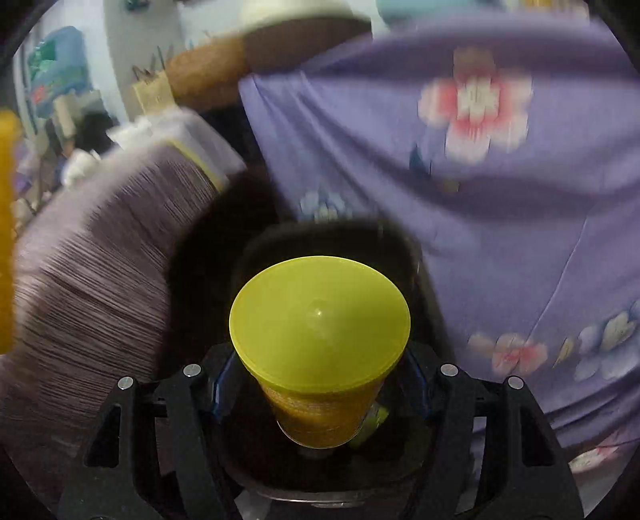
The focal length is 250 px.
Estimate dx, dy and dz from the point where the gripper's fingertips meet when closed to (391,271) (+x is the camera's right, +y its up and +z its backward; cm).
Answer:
(9.2, 2.1, -18.5)

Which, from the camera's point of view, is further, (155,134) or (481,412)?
(155,134)

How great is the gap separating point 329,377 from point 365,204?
1.325 feet

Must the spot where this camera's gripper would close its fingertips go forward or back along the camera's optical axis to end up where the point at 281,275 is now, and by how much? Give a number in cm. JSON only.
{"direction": "back", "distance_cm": 2.0}

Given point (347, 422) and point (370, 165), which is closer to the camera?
point (347, 422)

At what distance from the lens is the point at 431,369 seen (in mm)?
76

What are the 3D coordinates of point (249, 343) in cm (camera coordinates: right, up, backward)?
(-2.5, -2.9, -8.0)

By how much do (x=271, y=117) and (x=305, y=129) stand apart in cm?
8.0

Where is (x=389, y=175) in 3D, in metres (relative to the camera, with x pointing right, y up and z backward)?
(0.109, 0.133, -0.365)

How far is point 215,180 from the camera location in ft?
0.729

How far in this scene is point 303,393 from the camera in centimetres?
6.7

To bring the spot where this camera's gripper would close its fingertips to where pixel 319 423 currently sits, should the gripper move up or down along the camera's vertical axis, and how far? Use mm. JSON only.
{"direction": "down", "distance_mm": 35}

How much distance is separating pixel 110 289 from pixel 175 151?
0.138 meters

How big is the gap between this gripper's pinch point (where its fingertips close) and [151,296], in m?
0.115

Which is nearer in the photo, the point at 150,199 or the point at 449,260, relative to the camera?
the point at 150,199

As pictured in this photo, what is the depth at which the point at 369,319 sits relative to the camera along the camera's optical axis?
0.285ft

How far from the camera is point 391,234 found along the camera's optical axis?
0.285 meters

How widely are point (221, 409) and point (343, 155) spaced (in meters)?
0.406

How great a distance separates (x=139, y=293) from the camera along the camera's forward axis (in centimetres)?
12.7

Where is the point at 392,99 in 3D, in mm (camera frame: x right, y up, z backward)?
(105, 234, -296)

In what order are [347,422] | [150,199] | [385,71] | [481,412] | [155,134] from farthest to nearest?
[385,71] > [155,134] > [150,199] > [347,422] > [481,412]

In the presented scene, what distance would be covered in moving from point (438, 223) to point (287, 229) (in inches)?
9.57

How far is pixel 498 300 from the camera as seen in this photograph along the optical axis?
30.1 cm

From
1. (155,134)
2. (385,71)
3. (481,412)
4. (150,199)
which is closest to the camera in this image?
(481,412)

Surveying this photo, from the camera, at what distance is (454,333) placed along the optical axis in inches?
14.64

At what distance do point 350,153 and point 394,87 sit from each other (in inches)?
5.41

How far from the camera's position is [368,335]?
3.20 inches
